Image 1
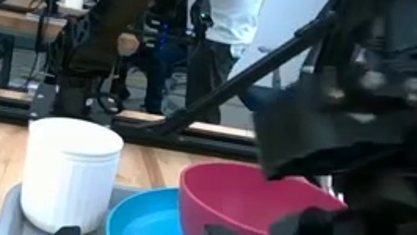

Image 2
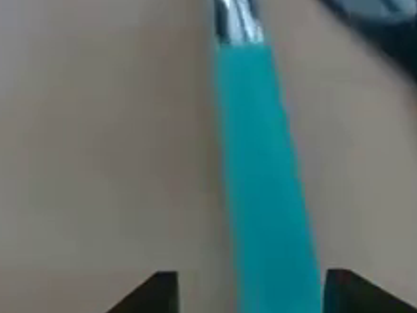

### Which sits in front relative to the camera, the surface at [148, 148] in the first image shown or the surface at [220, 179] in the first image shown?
The surface at [220, 179] in the first image shown, by the look of it.

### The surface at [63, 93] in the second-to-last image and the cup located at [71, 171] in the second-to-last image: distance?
0.318m

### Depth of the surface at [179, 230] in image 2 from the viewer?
The camera is 0.123m from the surface at [179, 230] in image 2.

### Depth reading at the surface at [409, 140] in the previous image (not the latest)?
About 0.219m from the camera.

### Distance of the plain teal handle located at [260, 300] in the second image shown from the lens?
That's 0.123m.

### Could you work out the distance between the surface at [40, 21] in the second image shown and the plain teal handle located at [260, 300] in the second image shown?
About 0.068m, straight-line.

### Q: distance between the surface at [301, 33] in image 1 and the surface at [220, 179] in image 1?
About 0.374m apart.

